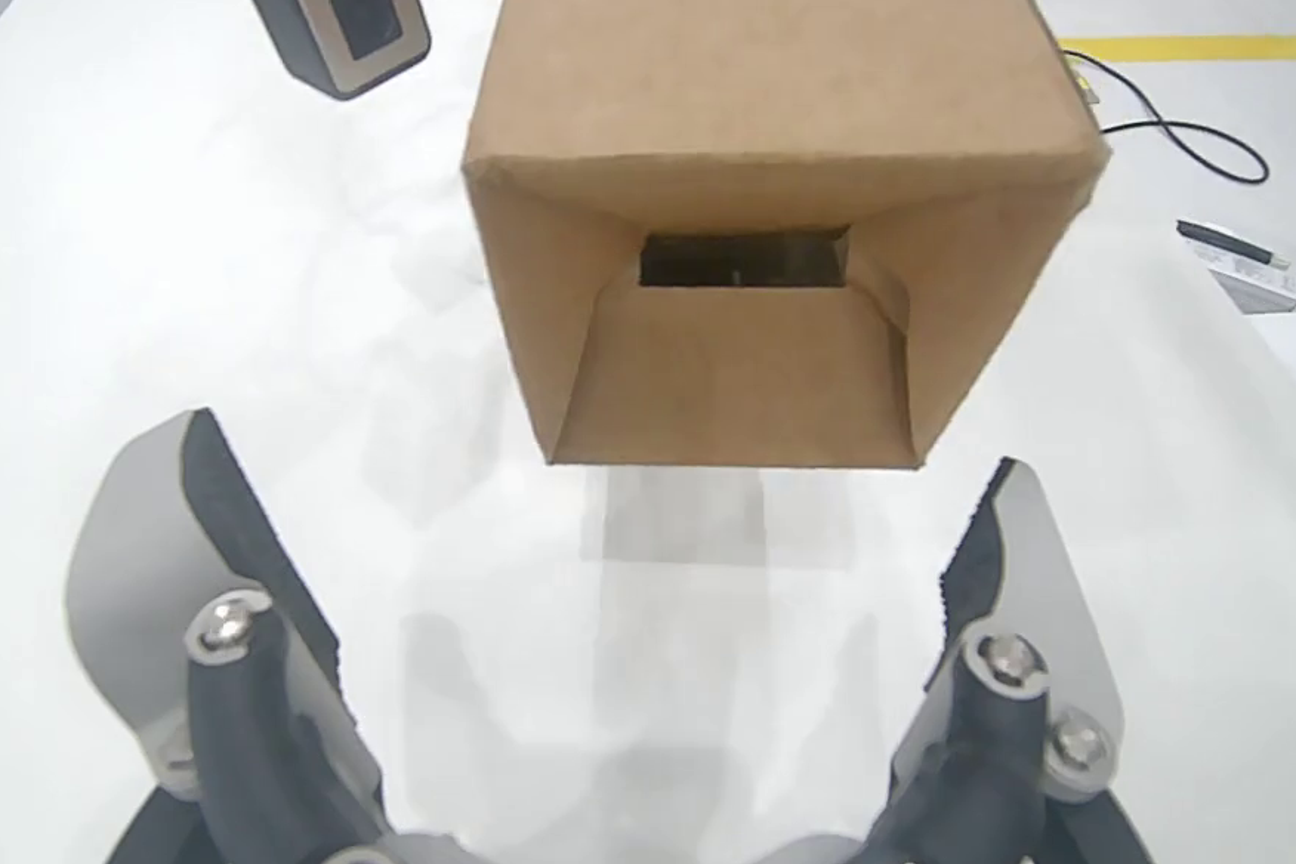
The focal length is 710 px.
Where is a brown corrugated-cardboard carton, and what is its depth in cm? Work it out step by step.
Location: (781, 157)
Edges: (466, 180), (1094, 180)
Apparent size = 1094 - 466 = 628 px
True size ≈ 8.0 cm
Depth = focal length × true size / apparent size = 710 × 8.0 / 628 = 9.0 cm
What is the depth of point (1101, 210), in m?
0.311
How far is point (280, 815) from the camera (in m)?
0.063
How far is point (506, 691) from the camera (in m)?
0.192
